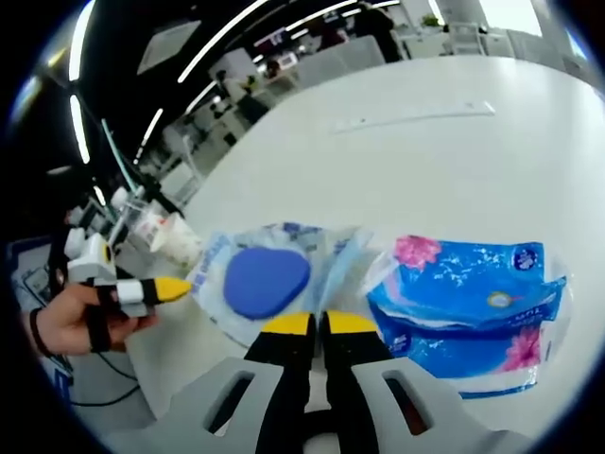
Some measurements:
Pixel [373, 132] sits 0.274m from the camera.
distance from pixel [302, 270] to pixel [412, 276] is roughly 0.088m
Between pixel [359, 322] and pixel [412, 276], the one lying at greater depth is pixel [412, 276].
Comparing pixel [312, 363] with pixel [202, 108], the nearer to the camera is pixel [312, 363].
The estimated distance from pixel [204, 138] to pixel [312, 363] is 4.700m.
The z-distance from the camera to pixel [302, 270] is 0.165m.
